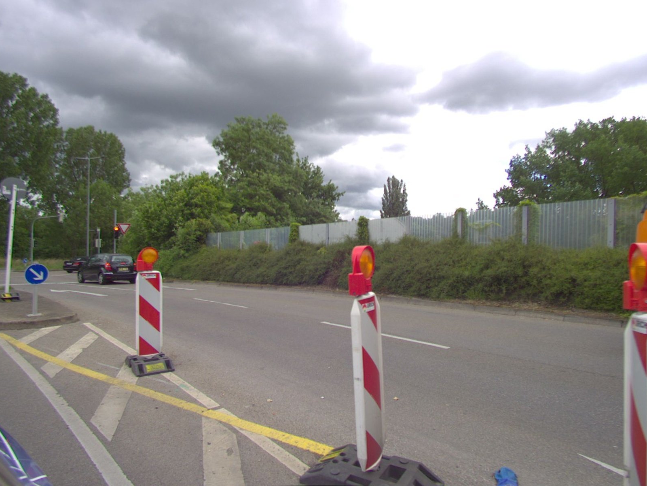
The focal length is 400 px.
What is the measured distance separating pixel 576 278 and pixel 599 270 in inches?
20.8

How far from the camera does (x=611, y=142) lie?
28.4 m

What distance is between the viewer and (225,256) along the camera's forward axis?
64.8 ft

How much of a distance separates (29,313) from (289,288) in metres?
8.43

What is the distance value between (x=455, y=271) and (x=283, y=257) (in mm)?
7661

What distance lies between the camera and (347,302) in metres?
10.6

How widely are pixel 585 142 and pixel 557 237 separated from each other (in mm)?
24630

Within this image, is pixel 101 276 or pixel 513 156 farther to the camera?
pixel 513 156

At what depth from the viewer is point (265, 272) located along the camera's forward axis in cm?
1705

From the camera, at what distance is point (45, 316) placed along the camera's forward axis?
25.0 feet

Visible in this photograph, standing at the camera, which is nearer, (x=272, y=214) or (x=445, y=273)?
(x=445, y=273)

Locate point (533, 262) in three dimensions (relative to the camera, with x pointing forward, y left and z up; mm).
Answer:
(10304, -5380, -473)

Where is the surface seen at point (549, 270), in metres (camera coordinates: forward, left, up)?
(9.45, -5.30, -0.62)

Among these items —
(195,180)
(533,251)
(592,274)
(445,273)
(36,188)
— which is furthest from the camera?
(36,188)

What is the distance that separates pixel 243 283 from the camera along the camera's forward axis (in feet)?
56.3

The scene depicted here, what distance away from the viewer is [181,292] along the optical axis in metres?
13.0

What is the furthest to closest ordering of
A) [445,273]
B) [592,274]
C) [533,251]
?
[445,273]
[533,251]
[592,274]

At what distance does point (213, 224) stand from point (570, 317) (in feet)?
64.6

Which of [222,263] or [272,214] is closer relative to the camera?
[222,263]

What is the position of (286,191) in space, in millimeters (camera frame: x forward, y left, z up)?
(33393, 3125, 4144)

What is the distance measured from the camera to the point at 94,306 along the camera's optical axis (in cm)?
901

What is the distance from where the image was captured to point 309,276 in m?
15.3

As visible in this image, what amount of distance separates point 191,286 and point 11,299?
6.99 metres
